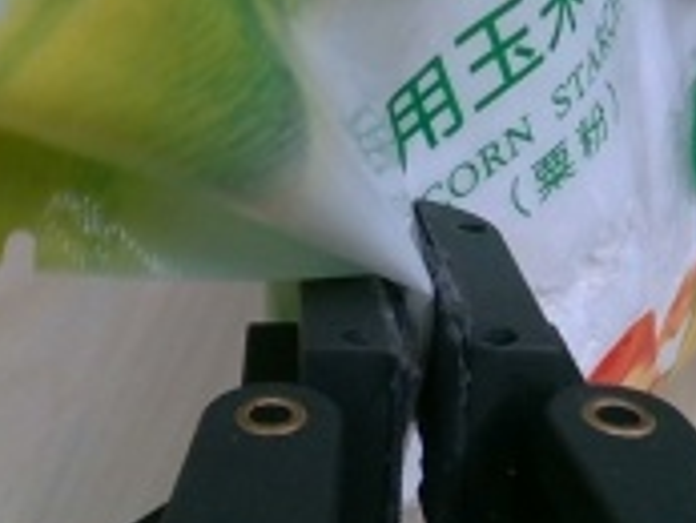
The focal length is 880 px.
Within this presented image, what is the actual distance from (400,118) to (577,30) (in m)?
0.04

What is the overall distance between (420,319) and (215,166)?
0.03 meters

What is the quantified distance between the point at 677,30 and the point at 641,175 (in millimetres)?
24

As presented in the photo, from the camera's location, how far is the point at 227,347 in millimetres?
205

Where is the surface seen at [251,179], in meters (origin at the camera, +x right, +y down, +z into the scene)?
(-0.008, -0.007, 0.073)

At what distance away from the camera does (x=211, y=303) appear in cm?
21.2

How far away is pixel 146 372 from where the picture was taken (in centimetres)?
20.0

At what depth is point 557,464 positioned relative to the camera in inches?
2.61

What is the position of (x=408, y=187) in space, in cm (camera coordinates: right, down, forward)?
(0.7, -0.8, 9.7)

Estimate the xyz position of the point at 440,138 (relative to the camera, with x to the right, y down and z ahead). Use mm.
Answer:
(10, -14, 97)

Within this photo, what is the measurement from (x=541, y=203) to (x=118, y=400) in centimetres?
12.1

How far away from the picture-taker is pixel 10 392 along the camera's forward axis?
7.62 inches

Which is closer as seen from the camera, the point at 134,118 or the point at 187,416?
the point at 134,118

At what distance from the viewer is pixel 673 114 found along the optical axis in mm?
141

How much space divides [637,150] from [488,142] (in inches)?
1.74

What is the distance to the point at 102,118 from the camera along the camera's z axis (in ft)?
0.21

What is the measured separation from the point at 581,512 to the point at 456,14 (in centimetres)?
5.7

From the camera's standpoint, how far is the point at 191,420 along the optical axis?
195mm

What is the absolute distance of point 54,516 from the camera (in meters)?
0.18
